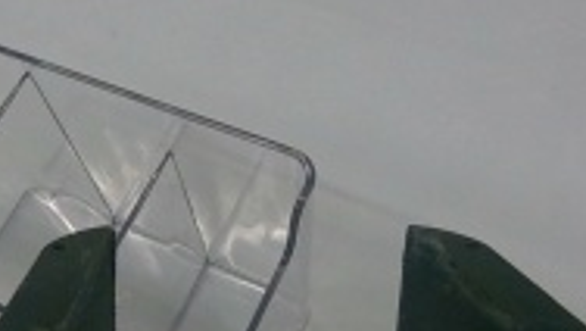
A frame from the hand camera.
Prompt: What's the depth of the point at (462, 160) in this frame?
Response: About 27.1 centimetres

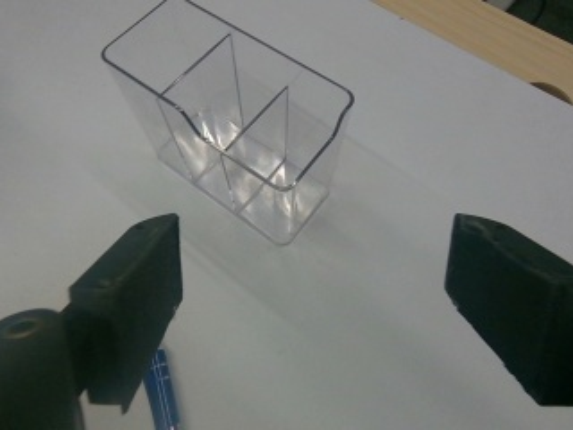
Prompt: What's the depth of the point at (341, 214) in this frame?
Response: About 28.0 centimetres

